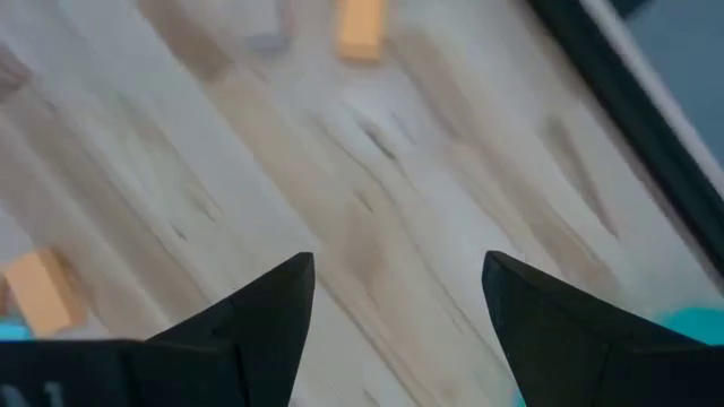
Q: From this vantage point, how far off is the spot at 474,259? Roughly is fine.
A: 28 cm
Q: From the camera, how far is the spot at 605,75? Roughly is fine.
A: 26 cm
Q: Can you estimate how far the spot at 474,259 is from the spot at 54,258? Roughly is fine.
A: 32 cm
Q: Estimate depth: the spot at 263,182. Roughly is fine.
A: 27 cm
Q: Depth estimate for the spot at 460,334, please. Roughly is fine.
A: 28 cm
